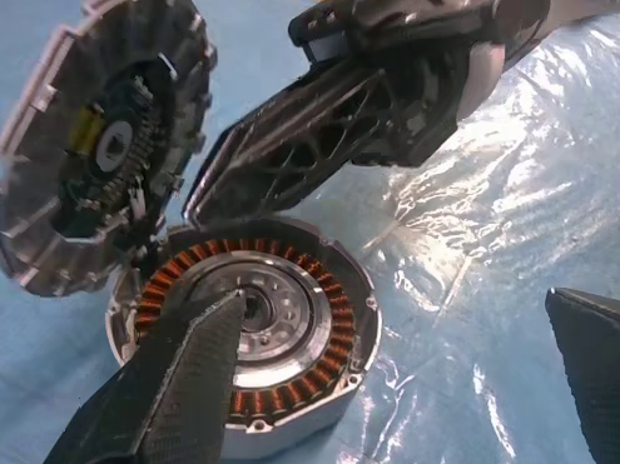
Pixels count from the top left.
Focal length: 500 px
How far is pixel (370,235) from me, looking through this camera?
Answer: 25.5 centimeters.
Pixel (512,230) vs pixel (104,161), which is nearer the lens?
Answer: Pixel (104,161).
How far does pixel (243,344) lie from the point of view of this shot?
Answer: 16.9 centimeters.
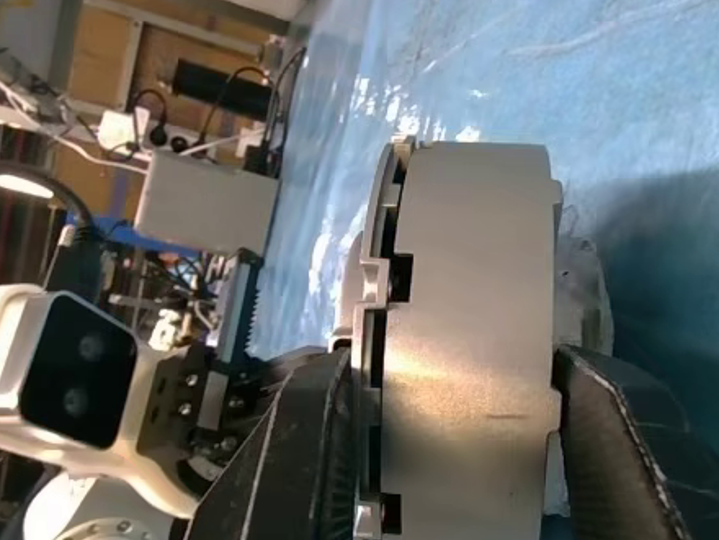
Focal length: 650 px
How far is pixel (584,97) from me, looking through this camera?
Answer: 17.6 centimeters.
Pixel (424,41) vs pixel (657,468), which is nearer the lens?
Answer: Pixel (657,468).
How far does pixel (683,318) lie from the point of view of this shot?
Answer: 12.0 centimeters.
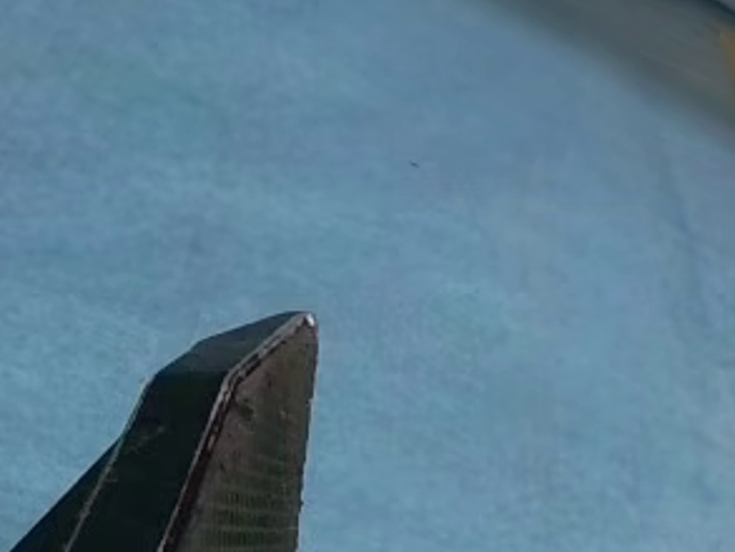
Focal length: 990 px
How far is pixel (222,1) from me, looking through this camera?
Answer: 28.8 centimeters.
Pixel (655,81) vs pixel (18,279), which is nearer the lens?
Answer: Pixel (18,279).
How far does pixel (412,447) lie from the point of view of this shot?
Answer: 20.1 centimeters.
